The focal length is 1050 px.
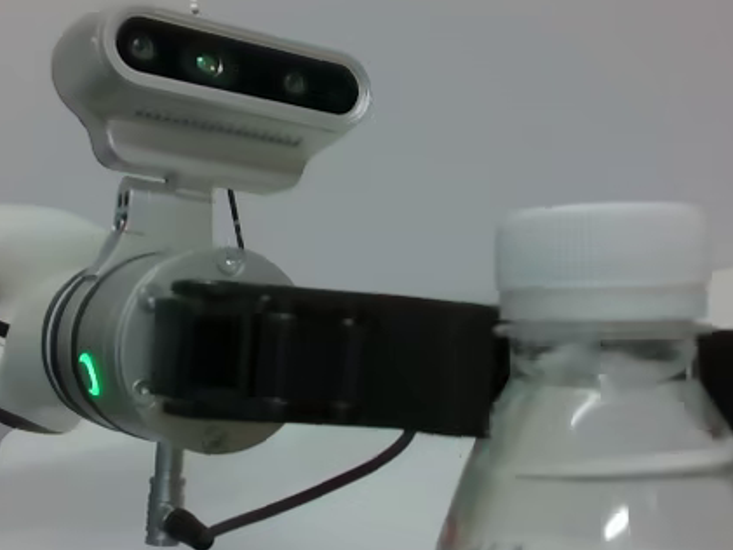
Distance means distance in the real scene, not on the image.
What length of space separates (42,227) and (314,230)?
1.408ft

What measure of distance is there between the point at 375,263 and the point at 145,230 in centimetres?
47.6

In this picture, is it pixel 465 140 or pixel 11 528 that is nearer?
pixel 11 528

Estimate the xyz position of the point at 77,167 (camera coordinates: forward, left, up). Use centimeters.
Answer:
(73.5, 20.2, 7.5)

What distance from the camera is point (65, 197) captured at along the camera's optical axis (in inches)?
29.11

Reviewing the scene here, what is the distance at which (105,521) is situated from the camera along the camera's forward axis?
59.7cm

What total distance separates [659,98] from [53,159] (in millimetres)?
436

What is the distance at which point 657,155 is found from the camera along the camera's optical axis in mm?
801

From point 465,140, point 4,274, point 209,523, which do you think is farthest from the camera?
point 465,140

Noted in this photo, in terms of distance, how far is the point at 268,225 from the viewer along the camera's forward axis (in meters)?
0.78

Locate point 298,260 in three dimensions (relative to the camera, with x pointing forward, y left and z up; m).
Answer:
(0.786, 0.051, 0.011)

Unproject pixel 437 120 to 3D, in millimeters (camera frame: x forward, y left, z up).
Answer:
(769, -51, 111)

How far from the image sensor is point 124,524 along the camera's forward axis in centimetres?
59.0

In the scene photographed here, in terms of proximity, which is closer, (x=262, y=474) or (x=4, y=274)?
(x=4, y=274)

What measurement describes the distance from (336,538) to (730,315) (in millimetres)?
350

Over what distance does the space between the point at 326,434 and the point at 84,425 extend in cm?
18.0

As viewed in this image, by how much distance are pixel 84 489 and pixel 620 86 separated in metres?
0.47

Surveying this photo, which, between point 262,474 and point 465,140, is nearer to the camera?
point 262,474

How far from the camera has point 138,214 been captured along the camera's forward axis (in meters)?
0.33

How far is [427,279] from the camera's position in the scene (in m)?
0.81

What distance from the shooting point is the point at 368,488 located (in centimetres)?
59.3

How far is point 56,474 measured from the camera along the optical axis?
660mm

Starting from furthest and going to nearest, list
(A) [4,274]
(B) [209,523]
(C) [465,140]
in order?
(C) [465,140] → (B) [209,523] → (A) [4,274]
